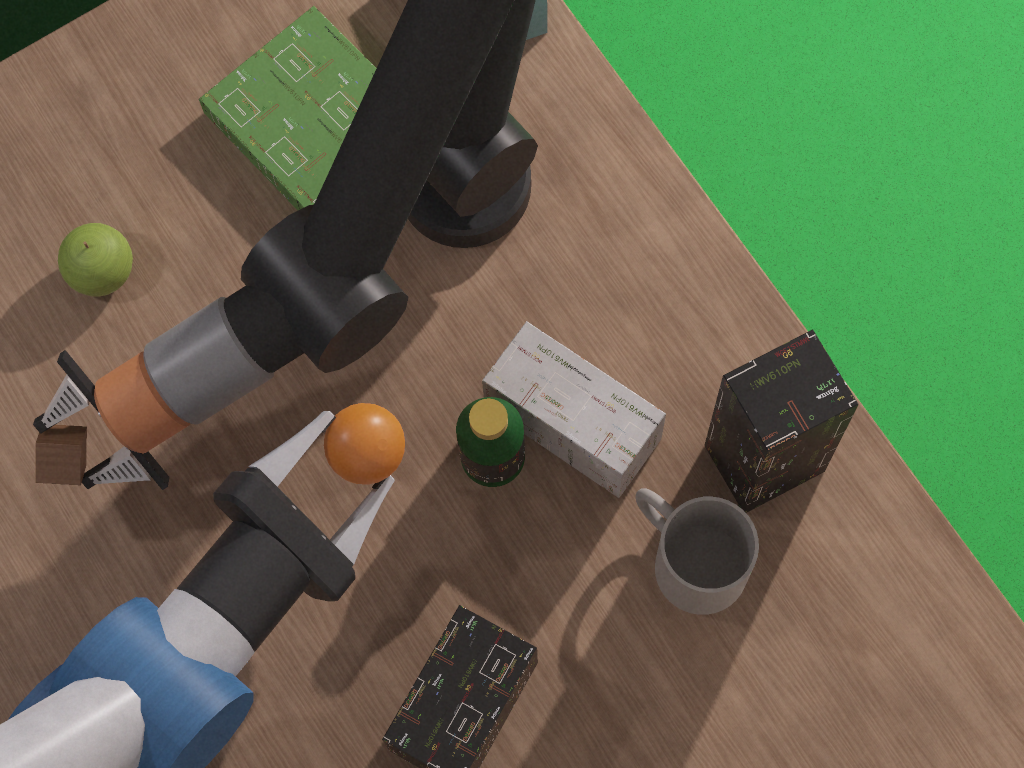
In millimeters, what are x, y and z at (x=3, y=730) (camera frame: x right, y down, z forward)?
(-345, 235, 1323)

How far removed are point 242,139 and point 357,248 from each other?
297mm

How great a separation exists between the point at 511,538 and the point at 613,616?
106 mm

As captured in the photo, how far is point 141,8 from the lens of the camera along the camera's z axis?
5.786 feet

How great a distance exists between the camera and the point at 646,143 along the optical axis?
171.3 cm

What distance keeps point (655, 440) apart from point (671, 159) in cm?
26.6

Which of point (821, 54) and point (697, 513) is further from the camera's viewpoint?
point (821, 54)

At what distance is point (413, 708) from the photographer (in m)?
1.495

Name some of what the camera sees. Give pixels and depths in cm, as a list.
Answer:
- bottle [491,441]: 153.2 cm

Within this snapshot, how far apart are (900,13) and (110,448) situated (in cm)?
144.6

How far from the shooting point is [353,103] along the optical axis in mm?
1697

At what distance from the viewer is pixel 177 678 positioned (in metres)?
1.378

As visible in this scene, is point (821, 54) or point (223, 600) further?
point (821, 54)

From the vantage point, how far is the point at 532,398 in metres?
1.565

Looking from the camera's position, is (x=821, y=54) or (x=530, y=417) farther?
(x=821, y=54)

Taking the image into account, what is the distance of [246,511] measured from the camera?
1.434 meters

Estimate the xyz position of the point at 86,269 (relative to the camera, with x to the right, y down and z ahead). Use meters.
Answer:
(-0.356, -0.096, 1.631)

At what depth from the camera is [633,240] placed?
1685 mm
